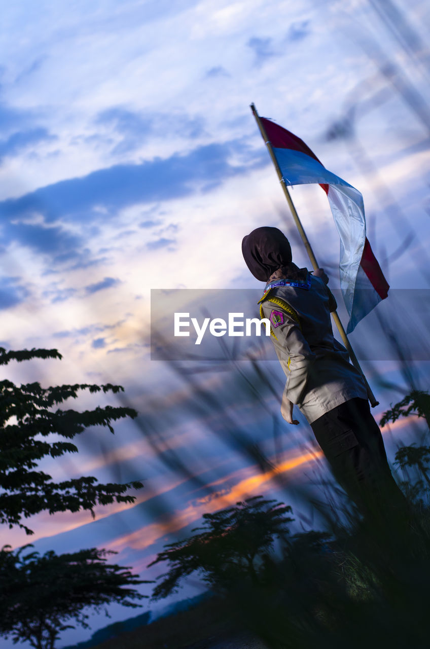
the khaki uniform shirt size along longest axis: 1.9 ft
